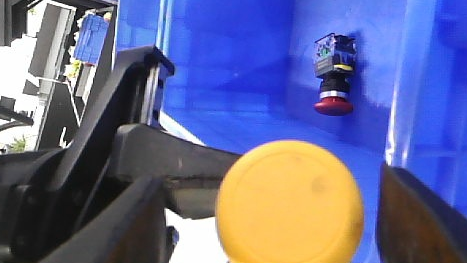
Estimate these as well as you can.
<question>Fingertips: closer than 60 cm to the dark red button @ (332, 87)?</question>
<answer>yes</answer>
<question>Are the gripper fingertips closer than 4 cm to the yellow cap @ (289, 213)?</question>
<answer>yes</answer>
